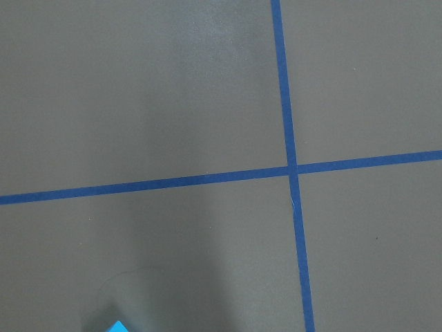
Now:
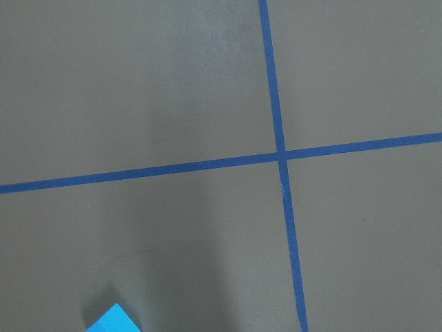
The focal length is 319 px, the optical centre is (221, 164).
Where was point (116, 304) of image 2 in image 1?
[118, 322]
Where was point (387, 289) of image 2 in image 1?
[399, 310]
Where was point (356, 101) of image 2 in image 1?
[372, 113]
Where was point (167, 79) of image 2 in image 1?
[173, 86]
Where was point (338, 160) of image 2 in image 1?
[351, 175]
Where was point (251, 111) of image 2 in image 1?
[261, 122]
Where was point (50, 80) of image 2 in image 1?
[48, 85]
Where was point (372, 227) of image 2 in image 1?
[385, 246]
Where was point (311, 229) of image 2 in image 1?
[321, 247]
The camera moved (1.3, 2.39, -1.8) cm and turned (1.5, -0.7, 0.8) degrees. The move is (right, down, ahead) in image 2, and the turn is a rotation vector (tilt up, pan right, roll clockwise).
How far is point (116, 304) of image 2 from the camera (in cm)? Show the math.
Match in image 1: (118, 322)
Lens distortion: small
Without the rotation = (118, 322) rotated by (-1.5, 0.7, -0.8) degrees = (123, 333)
Shift in y = 333 - 304 = 29 px
Pixels from centre = 333 - 164 = 169 px
Depth = (focal length * move down - pixels from centre * move ahead) / shift = (319 * 2.39 - 169 * (-1.8)) / 29 = (762.41 - (-304.2)) / 29 = 1066.61 / 29 = 36.8 cm
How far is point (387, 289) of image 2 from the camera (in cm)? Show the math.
Match in image 1: (399, 310)
Lens distortion: small
Without the rotation = (399, 310) rotated by (-1.5, 0.7, -0.8) degrees = (409, 319)
Shift in y = 319 - 289 = 30 px
Pixels from centre = 319 - 164 = 155 px
Depth = (focal length * move down - pixels from centre * move ahead) / shift = (319 * 2.39 - 155 * (-1.8)) / 30 = (762.41 - (-279)) / 30 = 1041.41 / 30 = 34.7 cm
